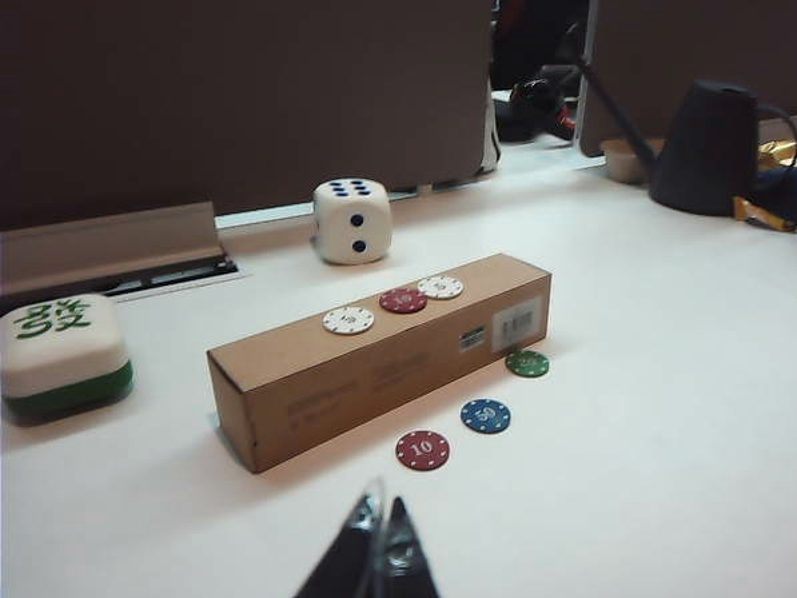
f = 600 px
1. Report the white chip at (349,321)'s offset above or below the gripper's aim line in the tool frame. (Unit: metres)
Down: 0.169 metres.
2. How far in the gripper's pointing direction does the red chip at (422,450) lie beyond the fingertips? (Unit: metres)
Approx. 0.251 metres.
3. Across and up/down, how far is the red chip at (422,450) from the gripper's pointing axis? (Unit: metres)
Left: 0.005 metres, down: 0.234 metres.
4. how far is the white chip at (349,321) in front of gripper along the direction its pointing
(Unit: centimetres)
Approx. 31.9 centimetres.
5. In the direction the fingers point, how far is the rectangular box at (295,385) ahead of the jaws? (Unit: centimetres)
Approx. 25.2 centimetres.
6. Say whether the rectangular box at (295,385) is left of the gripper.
Yes.
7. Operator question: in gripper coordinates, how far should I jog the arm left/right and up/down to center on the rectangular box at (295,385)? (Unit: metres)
Left: 0.088 metres, down: 0.177 metres.
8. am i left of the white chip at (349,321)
No.
